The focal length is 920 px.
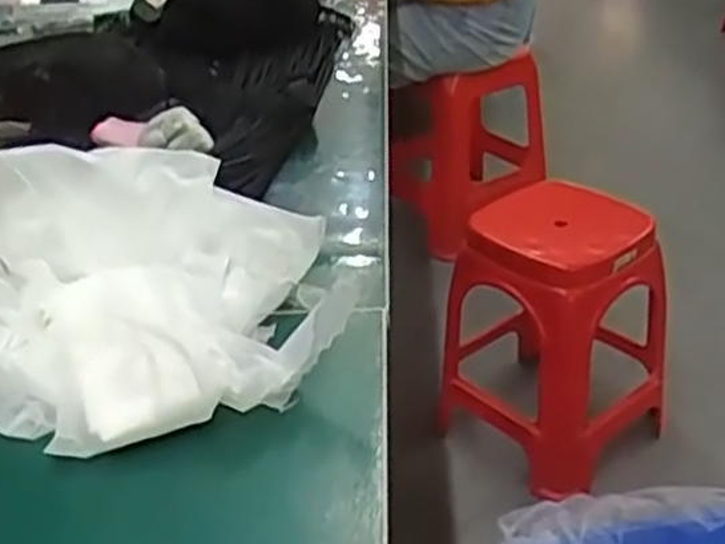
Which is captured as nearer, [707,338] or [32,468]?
[32,468]

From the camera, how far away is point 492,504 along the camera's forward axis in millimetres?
1546

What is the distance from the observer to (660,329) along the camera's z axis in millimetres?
1666

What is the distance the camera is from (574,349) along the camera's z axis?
58.51 inches

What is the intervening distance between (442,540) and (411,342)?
621 millimetres

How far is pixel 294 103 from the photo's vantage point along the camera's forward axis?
1.015m

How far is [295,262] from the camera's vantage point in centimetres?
73.6

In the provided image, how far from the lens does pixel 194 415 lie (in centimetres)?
59.5

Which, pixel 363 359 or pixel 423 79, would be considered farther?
pixel 423 79

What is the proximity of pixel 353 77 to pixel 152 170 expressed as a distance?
0.517m

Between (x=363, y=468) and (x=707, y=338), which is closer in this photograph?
(x=363, y=468)

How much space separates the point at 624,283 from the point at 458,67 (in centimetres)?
72.4

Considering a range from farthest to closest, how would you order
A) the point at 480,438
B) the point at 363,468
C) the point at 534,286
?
the point at 480,438 → the point at 534,286 → the point at 363,468

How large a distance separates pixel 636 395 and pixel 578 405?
0.175 metres

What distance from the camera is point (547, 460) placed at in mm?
1567

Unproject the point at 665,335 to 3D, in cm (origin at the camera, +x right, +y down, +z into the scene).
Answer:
(56.4, 11.9, 168.2)

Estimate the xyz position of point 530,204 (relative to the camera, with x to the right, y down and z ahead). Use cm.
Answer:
(28.4, -11.5, 154.5)

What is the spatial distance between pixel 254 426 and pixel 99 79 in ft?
1.868

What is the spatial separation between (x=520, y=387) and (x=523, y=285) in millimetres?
505

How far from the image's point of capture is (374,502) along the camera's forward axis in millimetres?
552

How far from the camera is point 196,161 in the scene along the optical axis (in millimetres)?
763

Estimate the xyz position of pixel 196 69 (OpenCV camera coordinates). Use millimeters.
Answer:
(-222, -271, 1250)

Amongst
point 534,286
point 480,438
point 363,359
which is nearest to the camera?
point 363,359
